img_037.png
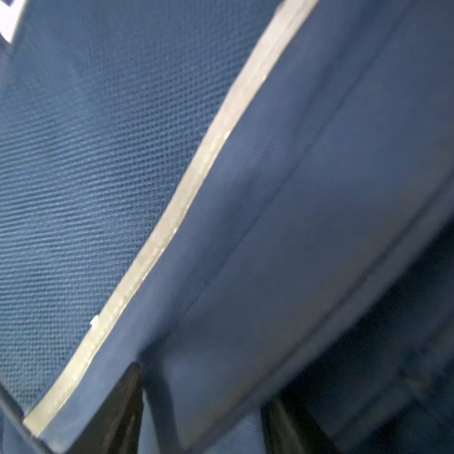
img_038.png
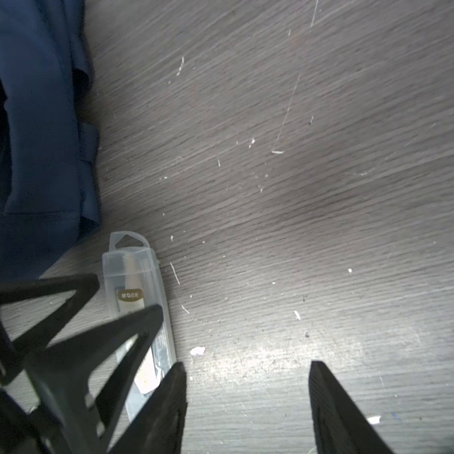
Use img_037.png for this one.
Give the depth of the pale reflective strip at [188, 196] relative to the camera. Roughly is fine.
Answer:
8cm or so.
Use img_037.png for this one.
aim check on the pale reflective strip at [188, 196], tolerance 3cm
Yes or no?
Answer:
No
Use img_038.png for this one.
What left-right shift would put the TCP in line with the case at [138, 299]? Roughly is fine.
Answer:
Best guess: 8cm to the left.
